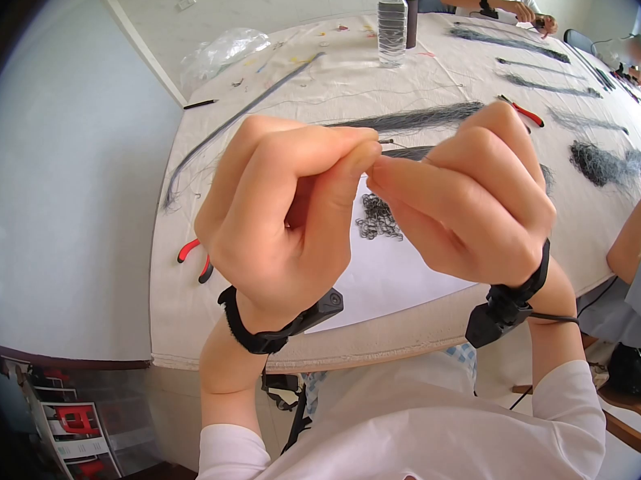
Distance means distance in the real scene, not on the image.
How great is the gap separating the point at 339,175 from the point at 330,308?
143 mm

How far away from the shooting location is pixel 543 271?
0.135 m

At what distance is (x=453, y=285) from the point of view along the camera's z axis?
0.290m

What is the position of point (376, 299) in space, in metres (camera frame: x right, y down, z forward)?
(0.071, 0.077, 0.306)

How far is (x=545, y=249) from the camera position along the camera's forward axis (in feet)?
0.449

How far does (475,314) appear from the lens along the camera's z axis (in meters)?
0.164

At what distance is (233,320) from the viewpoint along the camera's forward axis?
0.575 ft

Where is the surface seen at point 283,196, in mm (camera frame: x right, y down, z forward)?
(-12, -14, 79)

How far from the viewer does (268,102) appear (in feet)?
1.536

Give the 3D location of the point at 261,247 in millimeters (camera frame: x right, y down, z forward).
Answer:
(-20, 2, 83)

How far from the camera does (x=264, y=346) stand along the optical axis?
17.2 centimetres

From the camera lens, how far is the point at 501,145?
0.067 meters

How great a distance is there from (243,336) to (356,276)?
0.184 meters

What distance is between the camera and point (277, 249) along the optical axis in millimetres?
93
